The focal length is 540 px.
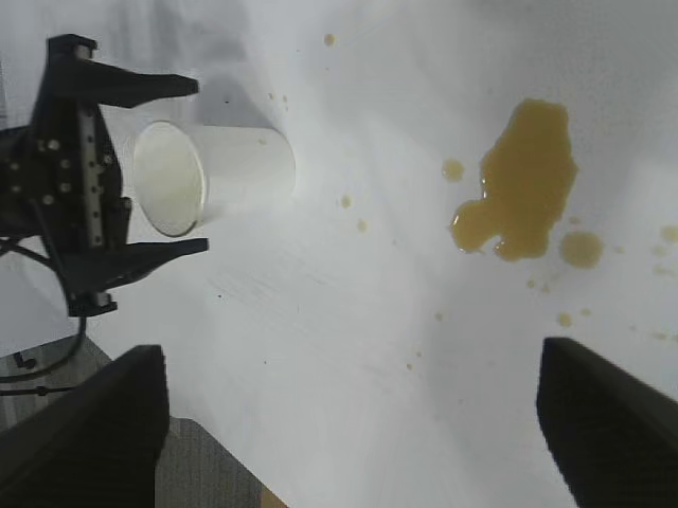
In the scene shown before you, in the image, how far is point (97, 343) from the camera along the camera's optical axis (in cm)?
61.0

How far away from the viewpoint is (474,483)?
0.307 m

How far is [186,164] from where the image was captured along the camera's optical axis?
0.312m

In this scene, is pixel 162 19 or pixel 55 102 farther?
pixel 162 19

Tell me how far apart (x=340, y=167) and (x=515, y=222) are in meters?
0.113

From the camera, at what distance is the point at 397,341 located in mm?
324

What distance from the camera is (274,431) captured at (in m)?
0.421

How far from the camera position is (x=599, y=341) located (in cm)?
24.5

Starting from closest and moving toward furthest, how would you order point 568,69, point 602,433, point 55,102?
point 602,433, point 568,69, point 55,102

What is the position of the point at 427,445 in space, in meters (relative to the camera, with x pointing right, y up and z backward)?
(0.050, -0.121, -0.324)

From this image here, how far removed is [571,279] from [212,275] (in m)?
0.283

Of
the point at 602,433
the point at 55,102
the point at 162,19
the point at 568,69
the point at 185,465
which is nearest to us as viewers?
the point at 602,433

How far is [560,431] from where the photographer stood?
11.1 centimetres

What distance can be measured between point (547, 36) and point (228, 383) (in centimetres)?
35.2

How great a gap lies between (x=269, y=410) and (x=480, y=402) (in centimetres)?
18.8

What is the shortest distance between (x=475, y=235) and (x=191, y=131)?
160 millimetres

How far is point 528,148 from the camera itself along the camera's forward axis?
249 mm

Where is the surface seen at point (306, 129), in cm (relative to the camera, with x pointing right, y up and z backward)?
(-2.2, 7.0, -33.9)

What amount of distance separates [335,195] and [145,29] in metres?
0.229

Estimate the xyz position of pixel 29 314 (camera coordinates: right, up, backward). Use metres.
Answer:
(-0.480, -0.112, -0.840)

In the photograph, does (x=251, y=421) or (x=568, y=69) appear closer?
(x=568, y=69)

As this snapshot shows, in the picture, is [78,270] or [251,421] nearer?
[78,270]

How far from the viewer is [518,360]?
0.899ft
